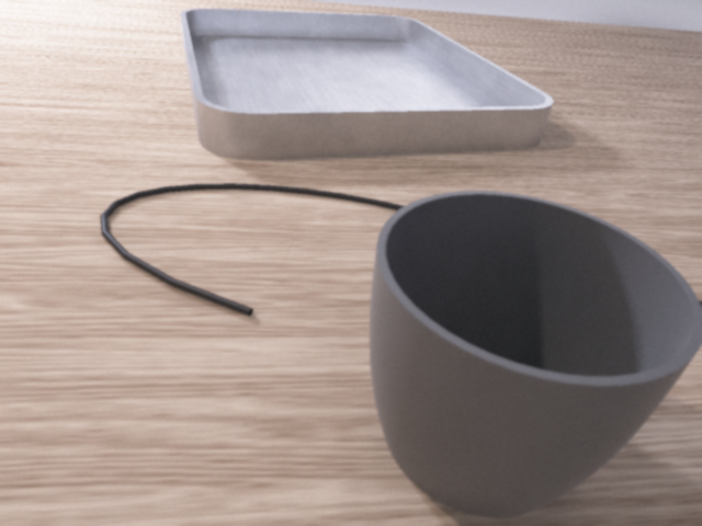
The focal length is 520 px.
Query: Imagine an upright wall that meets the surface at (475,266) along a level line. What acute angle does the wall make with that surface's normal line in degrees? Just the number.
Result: 84
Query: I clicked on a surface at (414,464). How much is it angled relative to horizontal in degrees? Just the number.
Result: 76
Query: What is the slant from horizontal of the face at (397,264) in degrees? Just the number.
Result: 87
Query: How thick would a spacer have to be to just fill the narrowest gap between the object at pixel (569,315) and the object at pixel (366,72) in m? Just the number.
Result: 0.174
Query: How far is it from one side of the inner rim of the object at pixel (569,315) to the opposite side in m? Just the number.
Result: 0.076
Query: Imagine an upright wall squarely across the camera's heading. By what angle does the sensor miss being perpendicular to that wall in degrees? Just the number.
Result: 55
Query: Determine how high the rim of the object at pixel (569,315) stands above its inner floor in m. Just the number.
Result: 0.064
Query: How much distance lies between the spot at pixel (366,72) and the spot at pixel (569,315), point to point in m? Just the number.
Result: 0.373
